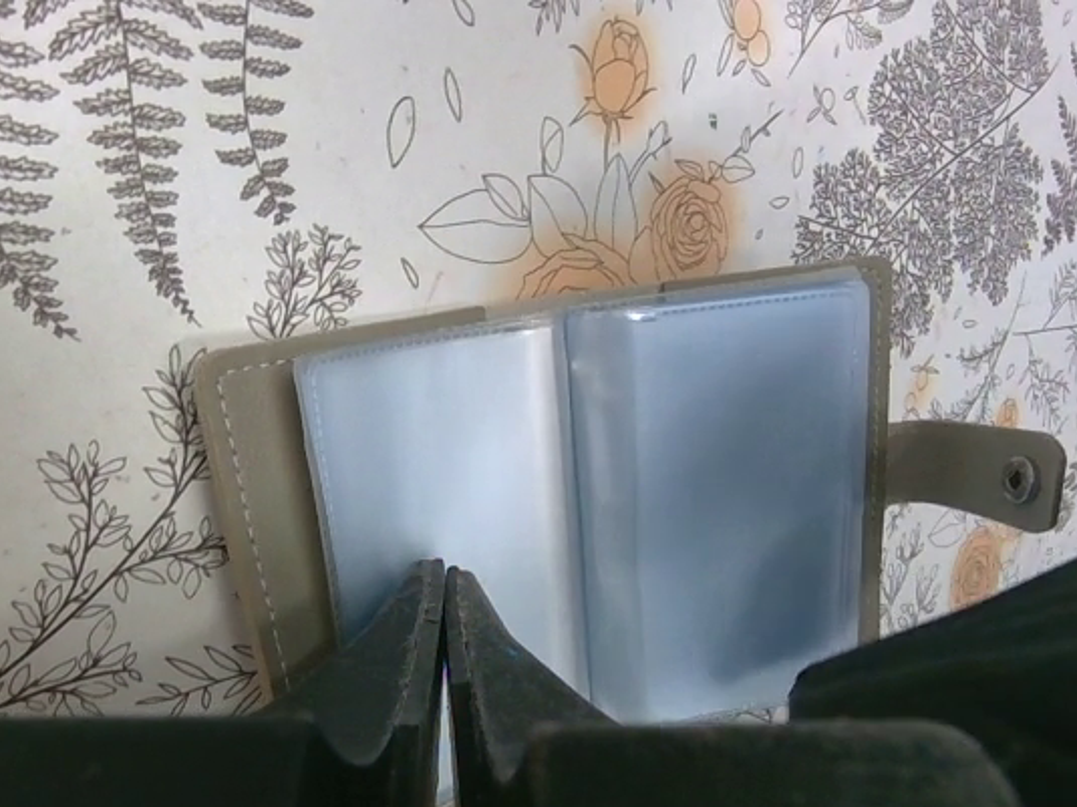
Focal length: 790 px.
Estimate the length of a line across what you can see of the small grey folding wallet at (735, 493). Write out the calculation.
Actual size ≈ 15.8 cm
Edges: (232, 558), (1061, 452)
Apparent size = √((1061 - 232)² + (558 - 452)²) = 836 px
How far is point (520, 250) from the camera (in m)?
0.157
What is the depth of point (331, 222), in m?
0.135
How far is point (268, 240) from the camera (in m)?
0.129
